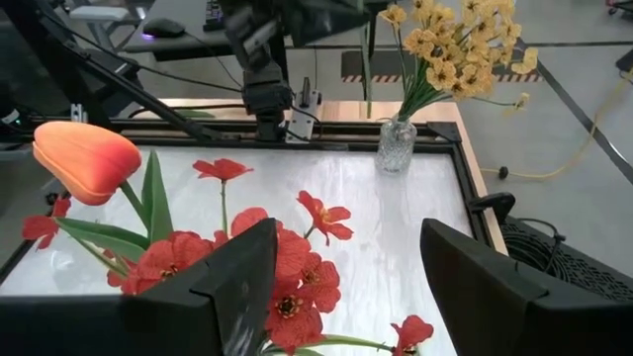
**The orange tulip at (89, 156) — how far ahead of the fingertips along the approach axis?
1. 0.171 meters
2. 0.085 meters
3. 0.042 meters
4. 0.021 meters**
3

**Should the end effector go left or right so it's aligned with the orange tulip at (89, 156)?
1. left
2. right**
1

